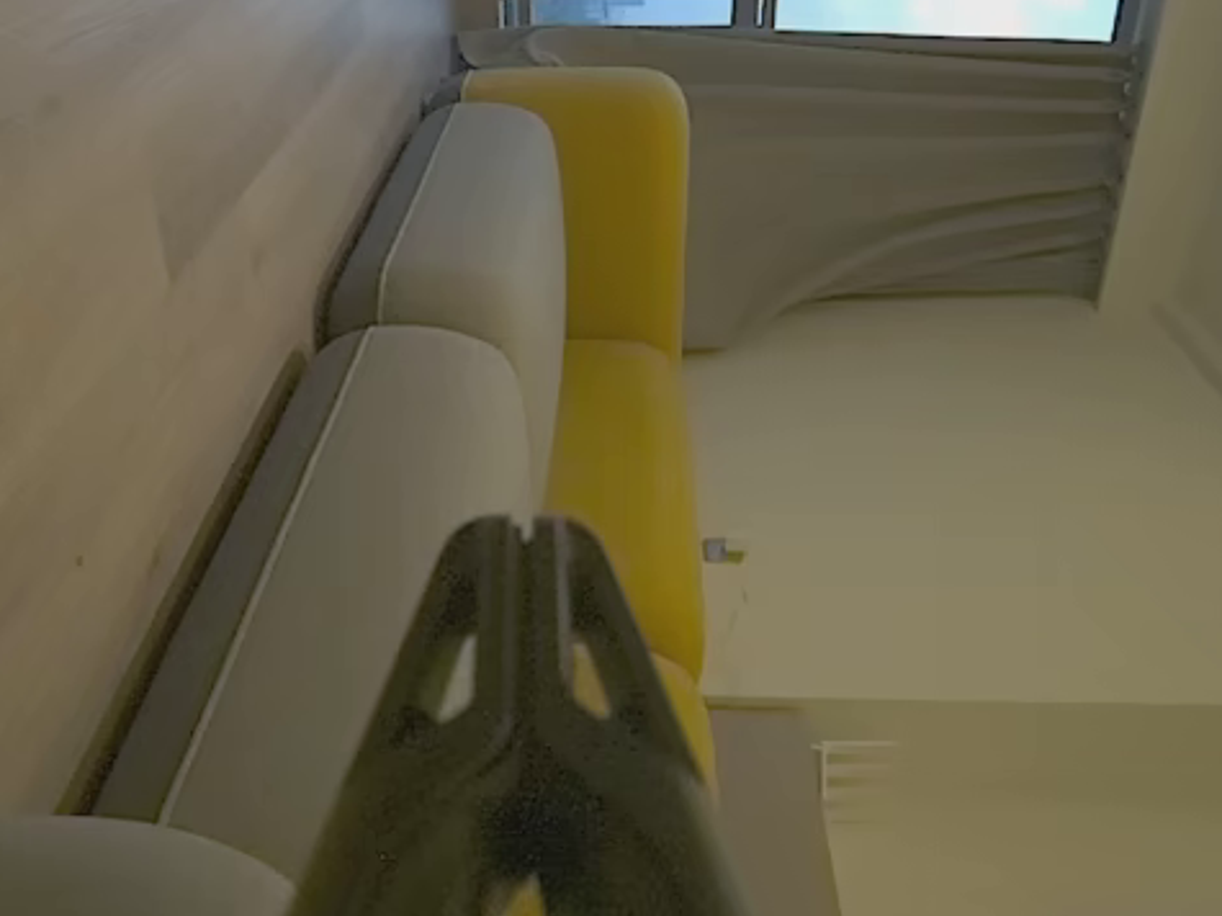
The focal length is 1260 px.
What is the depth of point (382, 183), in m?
2.681
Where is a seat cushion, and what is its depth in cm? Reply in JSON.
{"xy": [626, 485], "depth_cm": 263.0}
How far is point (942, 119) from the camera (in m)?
3.902
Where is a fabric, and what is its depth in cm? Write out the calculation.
Location: (901, 163)
Edges: (792, 305), (802, 38)
Size in pixels = sqrt((802 - 792)^2 + (305 - 38)^2) = 267 px
Actual size ≈ 82.8 cm
Distance = focal length * actual size / size in pixels = 1260 * 82.8 / 267 = 390.7 cm
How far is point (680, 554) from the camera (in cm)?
245.3
